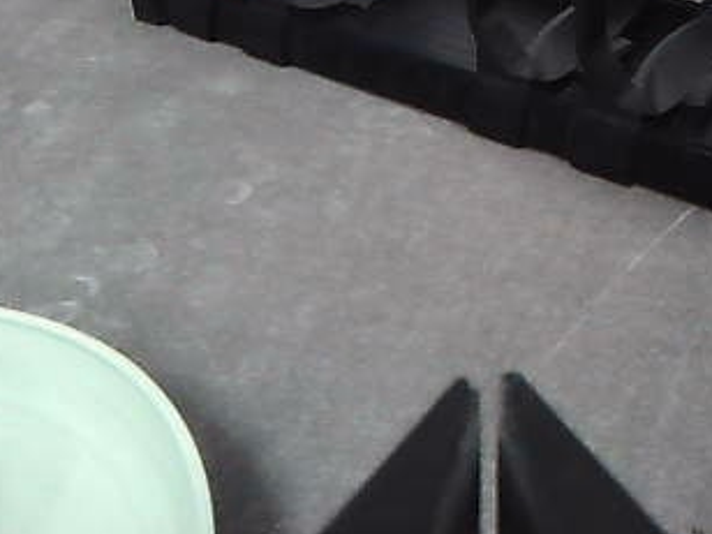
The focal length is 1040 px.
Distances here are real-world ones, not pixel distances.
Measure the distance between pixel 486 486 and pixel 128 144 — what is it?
0.21m

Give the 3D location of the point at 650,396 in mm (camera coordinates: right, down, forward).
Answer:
(80, 36, 282)

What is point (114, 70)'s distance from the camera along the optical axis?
1.493 ft

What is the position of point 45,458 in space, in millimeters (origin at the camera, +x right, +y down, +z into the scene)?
(-76, 47, 277)

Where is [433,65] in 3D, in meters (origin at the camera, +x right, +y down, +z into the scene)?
(0.029, -0.077, 0.393)

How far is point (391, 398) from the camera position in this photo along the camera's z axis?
0.29 metres

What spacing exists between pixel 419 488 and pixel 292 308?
228mm

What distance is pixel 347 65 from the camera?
42.4cm

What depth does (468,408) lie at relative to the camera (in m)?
0.12

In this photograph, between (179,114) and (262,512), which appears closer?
(262,512)

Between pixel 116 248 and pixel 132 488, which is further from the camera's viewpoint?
pixel 116 248

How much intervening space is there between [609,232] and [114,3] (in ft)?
0.94

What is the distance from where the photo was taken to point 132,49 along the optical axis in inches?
18.52

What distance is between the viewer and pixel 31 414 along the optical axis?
11.25 inches

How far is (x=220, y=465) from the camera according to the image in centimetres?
28.1

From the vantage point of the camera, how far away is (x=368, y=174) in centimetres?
37.9

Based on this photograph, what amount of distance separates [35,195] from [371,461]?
0.18 meters

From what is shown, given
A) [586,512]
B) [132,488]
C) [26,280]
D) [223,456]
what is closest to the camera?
[586,512]

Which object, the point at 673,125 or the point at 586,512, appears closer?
the point at 586,512

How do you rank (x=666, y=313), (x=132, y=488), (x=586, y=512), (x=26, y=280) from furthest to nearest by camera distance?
(x=26, y=280) > (x=666, y=313) > (x=132, y=488) > (x=586, y=512)

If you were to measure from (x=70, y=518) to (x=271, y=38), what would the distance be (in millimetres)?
239

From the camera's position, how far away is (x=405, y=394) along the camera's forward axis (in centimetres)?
29.2
